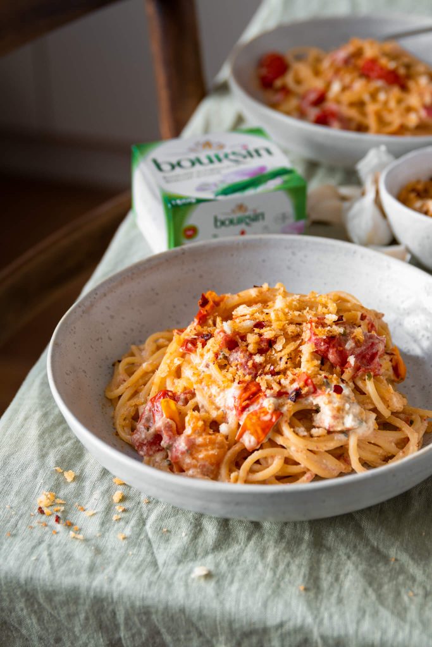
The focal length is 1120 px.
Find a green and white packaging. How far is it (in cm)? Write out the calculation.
Position in the image: (215, 189)
Endpoints: (132, 190), (304, 186)
Span in the image = sqrt((304 - 132)**2 + (190 - 186)**2) = 172 px
True span ~ 9.8 cm
Depth = focal length * true span / span in the image = 1120 * 9.8 / 172 = 63.8 cm
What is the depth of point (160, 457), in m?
0.502
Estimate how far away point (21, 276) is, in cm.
67.1
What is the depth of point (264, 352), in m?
0.521
